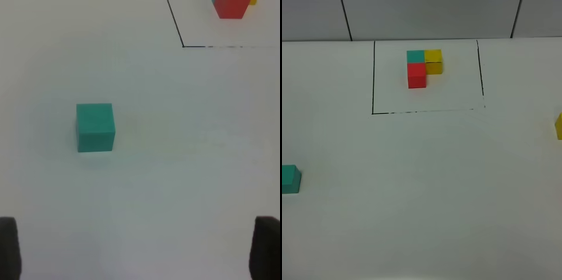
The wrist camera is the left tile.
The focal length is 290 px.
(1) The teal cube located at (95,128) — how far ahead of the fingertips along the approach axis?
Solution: 21.9 cm.
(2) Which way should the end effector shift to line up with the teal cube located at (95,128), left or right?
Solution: Left.
